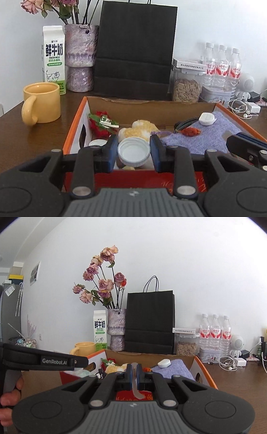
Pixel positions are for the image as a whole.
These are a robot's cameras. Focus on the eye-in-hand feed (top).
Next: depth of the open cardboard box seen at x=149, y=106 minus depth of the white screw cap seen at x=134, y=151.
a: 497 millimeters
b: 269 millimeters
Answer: b
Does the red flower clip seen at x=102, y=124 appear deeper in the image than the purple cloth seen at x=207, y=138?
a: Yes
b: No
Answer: a
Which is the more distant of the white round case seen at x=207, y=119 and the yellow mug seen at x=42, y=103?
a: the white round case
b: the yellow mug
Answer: b
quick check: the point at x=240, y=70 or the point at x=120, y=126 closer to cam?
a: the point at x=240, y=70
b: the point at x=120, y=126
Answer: b
